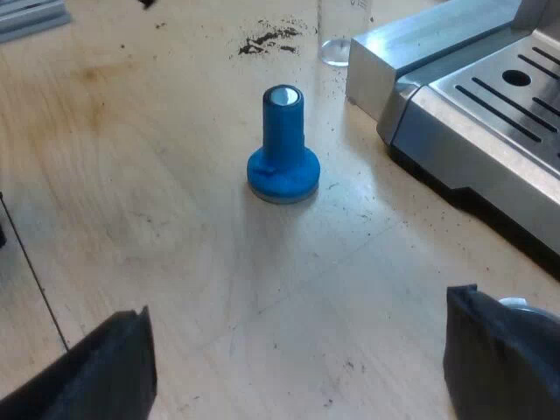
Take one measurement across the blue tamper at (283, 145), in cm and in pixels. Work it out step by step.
True size ~ 7.7 cm
Endpoints: (283, 84), (283, 203)
Size in pixels = 203 - 84 = 119 px
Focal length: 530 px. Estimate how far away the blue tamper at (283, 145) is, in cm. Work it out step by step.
Depth = focal length * true size / size in pixels = 530 * 7.7 / 119 = 34.3 cm
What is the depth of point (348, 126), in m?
0.413
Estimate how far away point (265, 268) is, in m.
0.325
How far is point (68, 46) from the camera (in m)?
0.483
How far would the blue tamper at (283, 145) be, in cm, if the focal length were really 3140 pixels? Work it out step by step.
Depth = focal length * true size / size in pixels = 3140 * 7.7 / 119 = 203.2 cm
